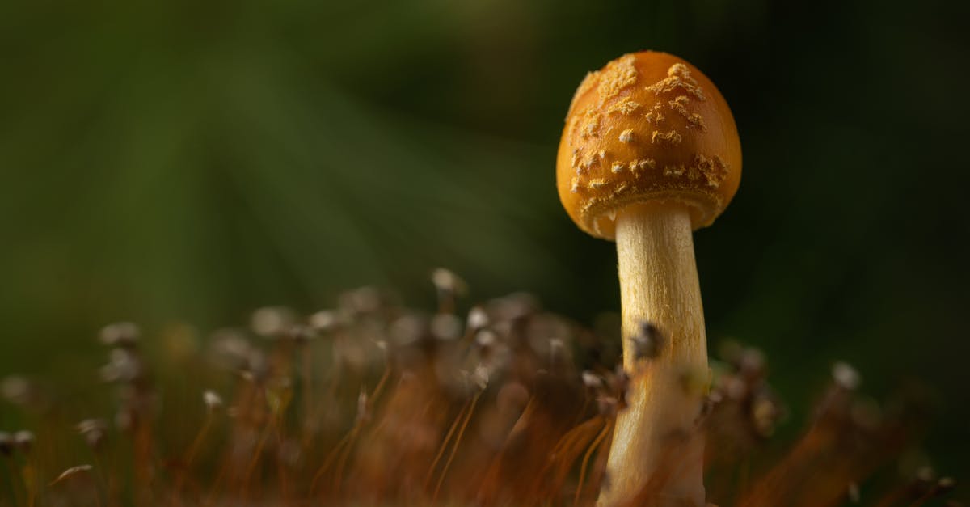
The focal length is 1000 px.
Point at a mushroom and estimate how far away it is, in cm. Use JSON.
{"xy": [653, 215], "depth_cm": 12.9}
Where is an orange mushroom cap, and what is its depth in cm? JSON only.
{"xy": [647, 143], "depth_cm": 11.9}
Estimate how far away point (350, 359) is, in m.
0.168
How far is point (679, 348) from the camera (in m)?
0.129
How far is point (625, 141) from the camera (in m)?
0.120
